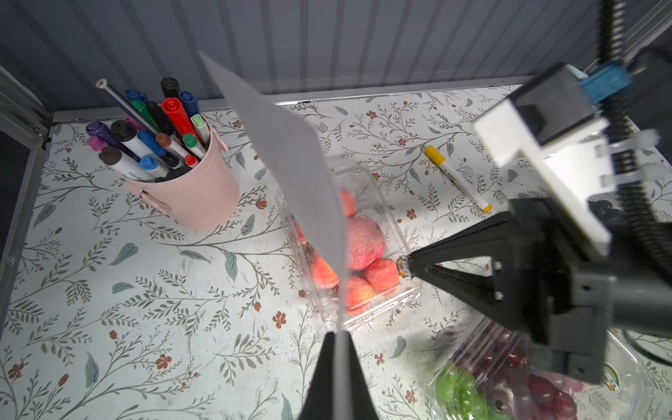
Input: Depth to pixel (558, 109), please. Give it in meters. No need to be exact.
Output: 0.12 meters from the camera.
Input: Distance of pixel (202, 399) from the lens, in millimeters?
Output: Estimated at 252 millimeters.
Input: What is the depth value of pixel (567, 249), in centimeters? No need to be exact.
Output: Pixel (567, 249) sits about 13 centimeters away.
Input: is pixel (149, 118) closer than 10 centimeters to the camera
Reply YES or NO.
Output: NO.
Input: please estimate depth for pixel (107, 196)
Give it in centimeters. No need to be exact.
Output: About 32 centimeters.
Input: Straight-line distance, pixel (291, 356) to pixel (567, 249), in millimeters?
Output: The distance is about 272 millimeters.
